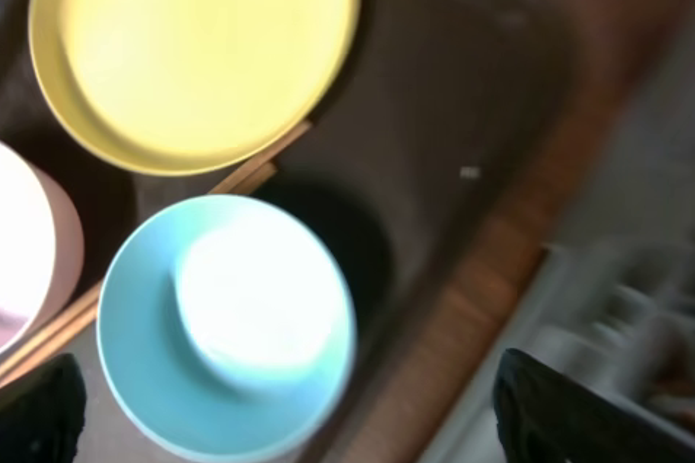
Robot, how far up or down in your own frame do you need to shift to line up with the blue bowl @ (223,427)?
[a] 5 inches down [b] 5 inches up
a
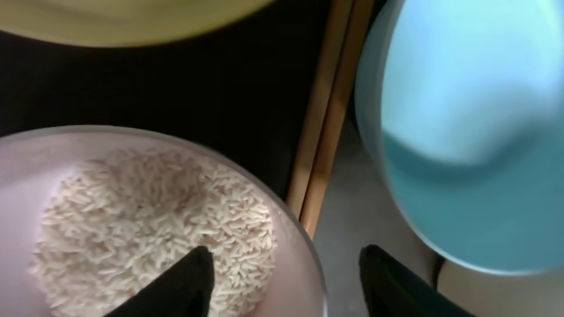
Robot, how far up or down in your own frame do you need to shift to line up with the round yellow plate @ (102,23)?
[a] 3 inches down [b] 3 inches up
b
